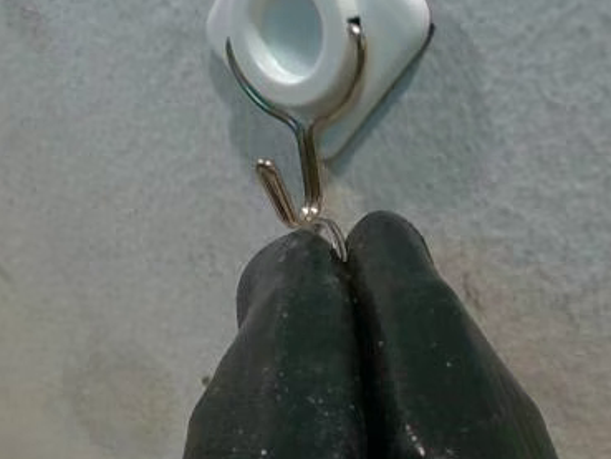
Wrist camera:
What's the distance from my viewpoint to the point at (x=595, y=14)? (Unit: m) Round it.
Measured from the camera, the point at (x=595, y=14) is 0.10 m away.
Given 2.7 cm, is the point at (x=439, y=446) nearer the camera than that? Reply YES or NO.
NO
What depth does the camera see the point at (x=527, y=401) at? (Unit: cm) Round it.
The camera is separated from the point at (x=527, y=401) by 7 cm.
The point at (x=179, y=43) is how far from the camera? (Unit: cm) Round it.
The depth of the point at (x=179, y=43) is 16 cm.
